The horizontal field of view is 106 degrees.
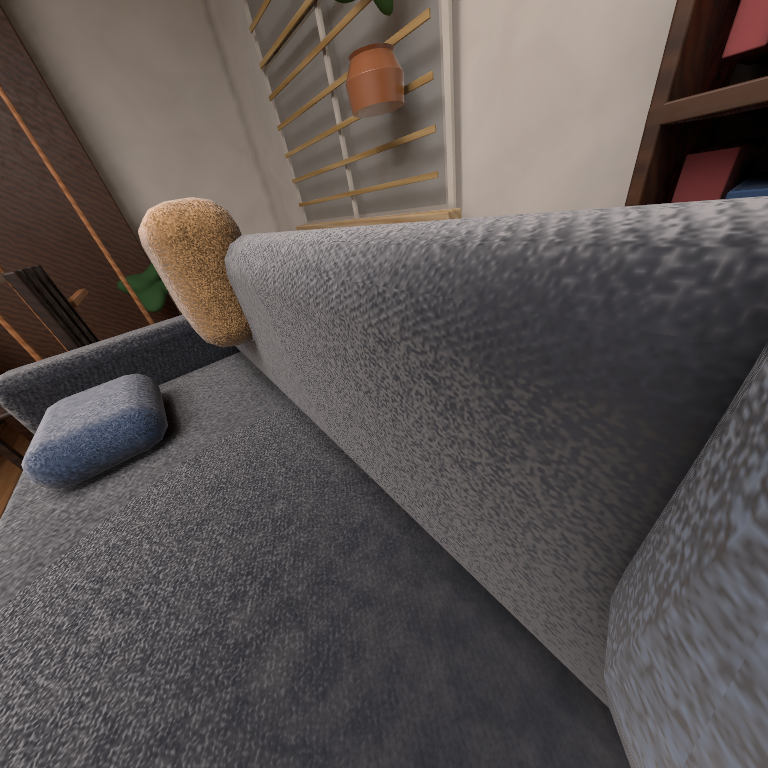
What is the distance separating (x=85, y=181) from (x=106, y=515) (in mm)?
2442

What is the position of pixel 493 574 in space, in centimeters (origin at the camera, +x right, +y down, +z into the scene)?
(13.3, 23.2, 34.9)

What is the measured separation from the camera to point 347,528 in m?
0.567

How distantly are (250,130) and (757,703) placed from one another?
11.714 feet

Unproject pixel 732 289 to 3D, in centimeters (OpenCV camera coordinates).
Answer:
(14.4, -3.9, 11.8)

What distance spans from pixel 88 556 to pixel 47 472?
0.285 metres

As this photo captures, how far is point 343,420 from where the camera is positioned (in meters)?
0.535

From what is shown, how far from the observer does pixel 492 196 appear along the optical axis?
1.208 metres

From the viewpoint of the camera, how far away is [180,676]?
42.1 cm

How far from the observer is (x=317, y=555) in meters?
0.533

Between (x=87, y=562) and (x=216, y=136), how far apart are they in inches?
124.97

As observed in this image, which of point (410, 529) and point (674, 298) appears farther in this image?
point (410, 529)

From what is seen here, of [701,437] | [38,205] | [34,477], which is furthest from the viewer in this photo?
[38,205]

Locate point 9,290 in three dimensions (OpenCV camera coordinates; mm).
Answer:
(-2438, -609, 1868)

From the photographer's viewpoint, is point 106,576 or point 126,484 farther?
point 126,484

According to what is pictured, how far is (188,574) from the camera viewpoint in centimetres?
54.4

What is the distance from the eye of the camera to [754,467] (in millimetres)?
78

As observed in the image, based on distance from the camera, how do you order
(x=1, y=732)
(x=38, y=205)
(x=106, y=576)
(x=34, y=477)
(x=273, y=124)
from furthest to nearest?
(x=273, y=124), (x=38, y=205), (x=34, y=477), (x=106, y=576), (x=1, y=732)

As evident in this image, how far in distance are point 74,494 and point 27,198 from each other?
7.386 feet

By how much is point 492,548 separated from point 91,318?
9.914 feet

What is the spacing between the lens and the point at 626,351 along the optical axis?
0.141 m

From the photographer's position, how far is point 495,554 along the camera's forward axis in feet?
1.056
